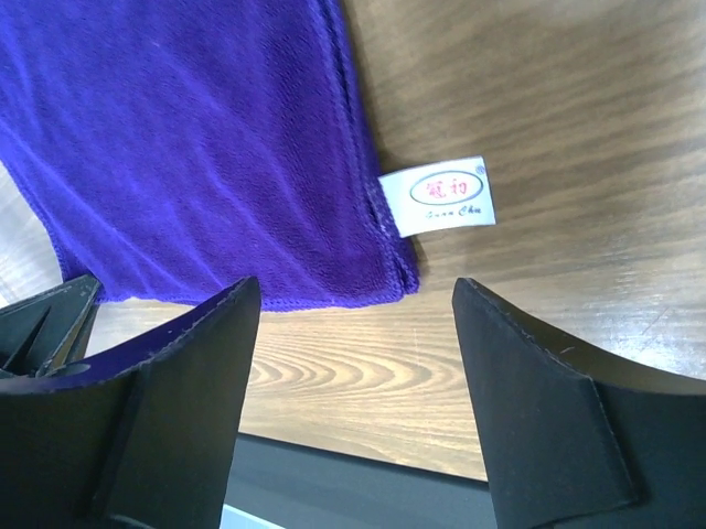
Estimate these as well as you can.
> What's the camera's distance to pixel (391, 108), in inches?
Approx. 6.2 inches
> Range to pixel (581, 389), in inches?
Approx. 2.6 inches
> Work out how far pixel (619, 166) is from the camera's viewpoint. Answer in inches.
Approx. 5.1 inches
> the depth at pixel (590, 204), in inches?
Approx. 5.4 inches
